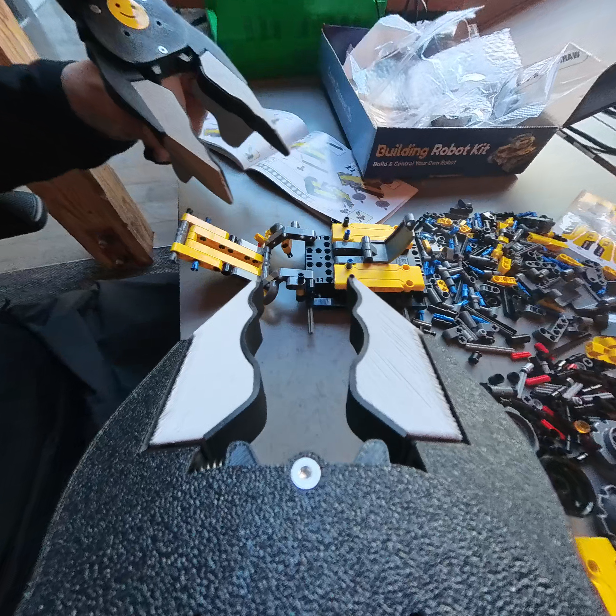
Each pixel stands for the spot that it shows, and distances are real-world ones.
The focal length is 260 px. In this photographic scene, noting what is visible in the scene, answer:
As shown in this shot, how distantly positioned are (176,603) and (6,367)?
0.274 metres

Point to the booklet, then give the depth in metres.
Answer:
[316, 176], 0.326 metres

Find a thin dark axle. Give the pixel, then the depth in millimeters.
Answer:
(310,320), 213 millimeters

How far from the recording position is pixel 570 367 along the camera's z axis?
0.206 metres

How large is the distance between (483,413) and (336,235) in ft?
0.624

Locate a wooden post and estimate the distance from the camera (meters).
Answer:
[93,216], 0.872 meters

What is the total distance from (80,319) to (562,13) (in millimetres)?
781

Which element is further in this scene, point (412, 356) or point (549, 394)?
point (549, 394)

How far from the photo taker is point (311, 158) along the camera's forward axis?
1.115ft

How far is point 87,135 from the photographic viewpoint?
0.814ft

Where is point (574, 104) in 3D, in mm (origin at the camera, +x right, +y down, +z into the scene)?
(298, -227, 289)

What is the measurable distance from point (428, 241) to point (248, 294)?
228mm

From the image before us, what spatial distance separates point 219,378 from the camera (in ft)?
0.252

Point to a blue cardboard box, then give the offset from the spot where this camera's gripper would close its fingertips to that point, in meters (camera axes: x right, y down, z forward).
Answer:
(433, 156), offset (0.150, -0.166, 0.155)

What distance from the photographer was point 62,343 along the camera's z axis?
0.266m

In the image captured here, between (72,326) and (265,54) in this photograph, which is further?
(265,54)

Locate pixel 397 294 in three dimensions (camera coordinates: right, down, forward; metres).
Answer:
(0.077, -0.011, 0.223)

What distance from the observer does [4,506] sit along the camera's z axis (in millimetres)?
171

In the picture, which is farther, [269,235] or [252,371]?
[269,235]

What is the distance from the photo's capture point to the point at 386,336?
0.094 metres

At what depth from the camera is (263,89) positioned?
17.79 inches
